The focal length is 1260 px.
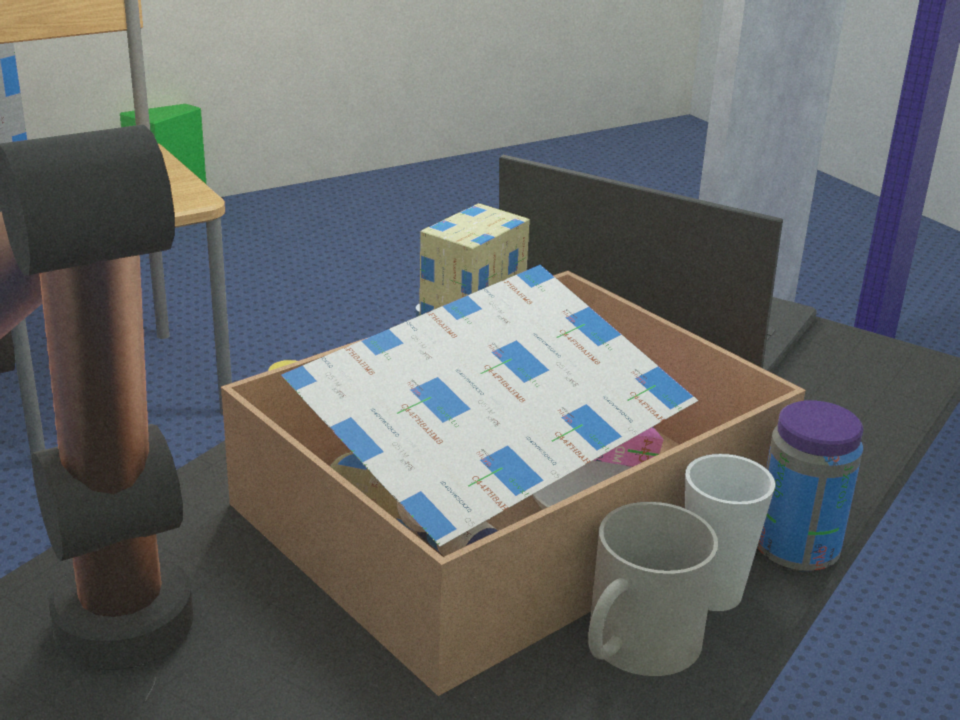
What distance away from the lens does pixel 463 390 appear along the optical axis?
106.8 cm

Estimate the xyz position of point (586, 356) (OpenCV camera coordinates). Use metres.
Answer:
(0.095, -0.003, 1.127)

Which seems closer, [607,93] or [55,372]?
[55,372]

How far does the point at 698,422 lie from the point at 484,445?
0.871ft

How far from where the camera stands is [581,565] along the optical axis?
0.973 meters

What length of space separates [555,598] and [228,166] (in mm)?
2835

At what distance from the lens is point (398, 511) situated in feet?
3.240

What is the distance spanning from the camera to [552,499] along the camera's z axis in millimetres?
1127

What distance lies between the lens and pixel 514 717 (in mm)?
903

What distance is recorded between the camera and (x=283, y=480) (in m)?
1.018

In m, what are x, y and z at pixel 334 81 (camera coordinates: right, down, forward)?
(-0.422, -0.808, 3.658)

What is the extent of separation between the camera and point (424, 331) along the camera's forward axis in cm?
111.3

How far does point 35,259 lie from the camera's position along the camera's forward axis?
72.8 cm

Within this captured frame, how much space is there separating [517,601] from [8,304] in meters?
0.416

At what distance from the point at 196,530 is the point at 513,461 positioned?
0.285 meters

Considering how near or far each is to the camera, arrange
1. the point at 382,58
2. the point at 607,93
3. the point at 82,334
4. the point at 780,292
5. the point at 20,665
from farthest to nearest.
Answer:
the point at 607,93 > the point at 382,58 > the point at 780,292 > the point at 20,665 > the point at 82,334

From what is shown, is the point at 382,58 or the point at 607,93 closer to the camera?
the point at 382,58
